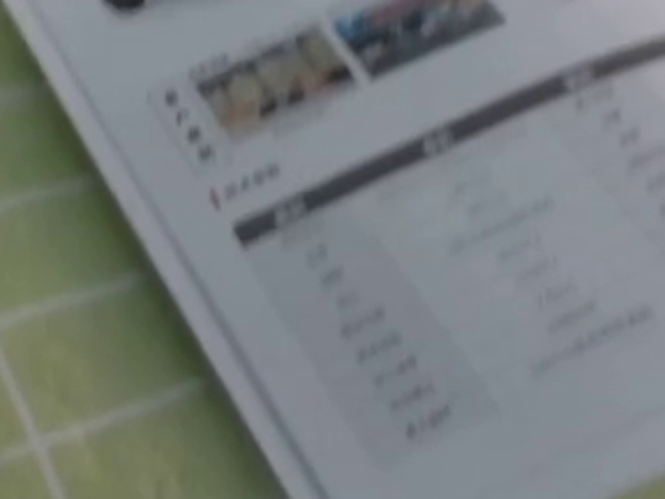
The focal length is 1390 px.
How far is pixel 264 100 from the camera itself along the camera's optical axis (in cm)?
40.9

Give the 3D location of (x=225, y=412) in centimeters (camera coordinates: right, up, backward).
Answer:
(-2.8, -4.2, -36.0)

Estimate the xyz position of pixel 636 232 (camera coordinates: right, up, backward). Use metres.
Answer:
(0.081, 0.005, -0.380)

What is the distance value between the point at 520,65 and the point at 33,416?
0.175 metres

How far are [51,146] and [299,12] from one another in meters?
0.087

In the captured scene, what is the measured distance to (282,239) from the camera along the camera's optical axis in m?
0.381

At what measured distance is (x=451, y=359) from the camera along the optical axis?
356 mm

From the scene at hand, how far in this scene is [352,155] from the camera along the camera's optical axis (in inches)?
15.57

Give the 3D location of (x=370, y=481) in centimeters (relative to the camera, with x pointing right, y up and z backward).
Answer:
(0.9, -5.7, -34.1)

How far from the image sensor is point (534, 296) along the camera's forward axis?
1.197 ft

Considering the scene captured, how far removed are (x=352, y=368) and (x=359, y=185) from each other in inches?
2.30

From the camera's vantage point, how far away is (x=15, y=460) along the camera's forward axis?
1.151 feet

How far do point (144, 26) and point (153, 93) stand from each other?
0.029 meters

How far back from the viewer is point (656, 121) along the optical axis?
40.7cm

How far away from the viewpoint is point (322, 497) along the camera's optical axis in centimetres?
34.0

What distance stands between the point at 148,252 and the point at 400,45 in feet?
0.334

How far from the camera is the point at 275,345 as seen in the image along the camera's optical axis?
0.362 m

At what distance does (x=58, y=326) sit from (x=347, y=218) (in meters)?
0.085
